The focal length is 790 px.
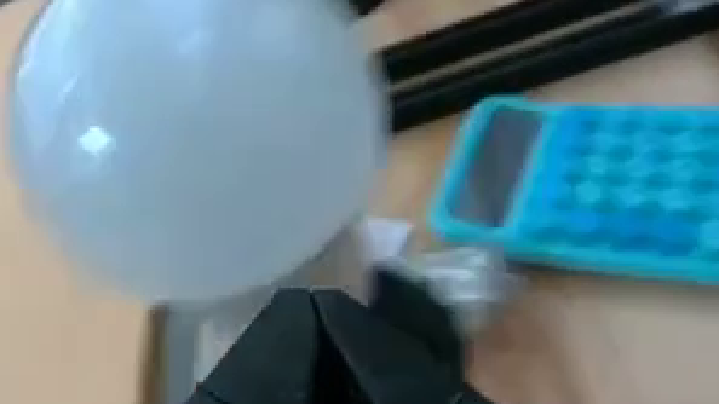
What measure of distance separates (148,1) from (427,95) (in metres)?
0.42

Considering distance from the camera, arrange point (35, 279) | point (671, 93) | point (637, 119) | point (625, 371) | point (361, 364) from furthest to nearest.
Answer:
point (35, 279) > point (671, 93) > point (637, 119) > point (625, 371) > point (361, 364)

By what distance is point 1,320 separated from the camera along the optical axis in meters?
0.51

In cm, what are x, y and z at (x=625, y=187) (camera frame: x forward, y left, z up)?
(40.6, -12.8, 0.7)

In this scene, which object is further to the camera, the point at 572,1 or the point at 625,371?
the point at 572,1

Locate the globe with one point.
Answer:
(197, 119)

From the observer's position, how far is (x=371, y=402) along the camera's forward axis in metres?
0.07

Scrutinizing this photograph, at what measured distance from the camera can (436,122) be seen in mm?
520

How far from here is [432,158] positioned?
1.640 ft

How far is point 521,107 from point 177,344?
0.805ft

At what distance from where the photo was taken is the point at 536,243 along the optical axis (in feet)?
1.33

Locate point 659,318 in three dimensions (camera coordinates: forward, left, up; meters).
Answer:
(0.381, -0.134, -0.053)

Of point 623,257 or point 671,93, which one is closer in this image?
point 623,257

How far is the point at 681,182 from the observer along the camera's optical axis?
0.40 m

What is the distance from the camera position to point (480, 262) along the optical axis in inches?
15.40

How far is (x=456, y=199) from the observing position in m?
0.44

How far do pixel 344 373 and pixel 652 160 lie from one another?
364mm

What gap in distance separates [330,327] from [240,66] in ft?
0.13
